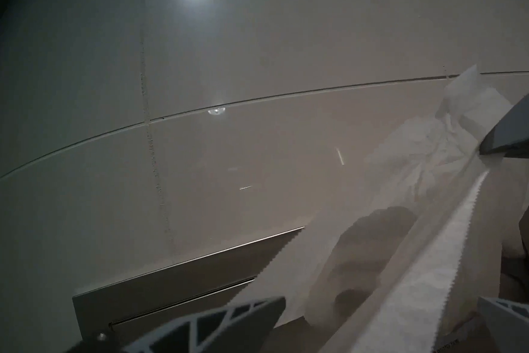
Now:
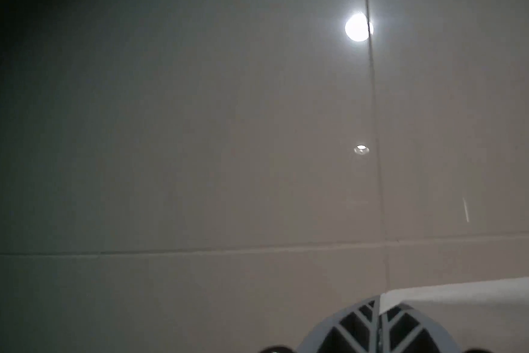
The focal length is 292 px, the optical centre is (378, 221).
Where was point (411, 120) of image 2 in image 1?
[179, 1]
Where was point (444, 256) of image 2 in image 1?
[218, 124]
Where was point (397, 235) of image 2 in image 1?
[162, 112]
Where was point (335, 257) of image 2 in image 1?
[94, 151]
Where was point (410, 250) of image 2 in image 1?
[177, 124]
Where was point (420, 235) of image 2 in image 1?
[188, 107]
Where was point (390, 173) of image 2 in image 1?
[153, 53]
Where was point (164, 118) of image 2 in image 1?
out of view
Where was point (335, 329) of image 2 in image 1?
on the gripper
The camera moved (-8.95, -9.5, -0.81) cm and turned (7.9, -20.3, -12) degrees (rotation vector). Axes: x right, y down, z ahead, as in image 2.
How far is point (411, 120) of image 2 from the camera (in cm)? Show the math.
Match in image 1: (179, 1)
Lens distortion: too large to triangulate
Depth by eye ≈ 32.0 cm
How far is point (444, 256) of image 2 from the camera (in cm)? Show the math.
Match in image 1: (218, 124)
Lens distortion: too large to triangulate
Depth by eye ≈ 27.3 cm
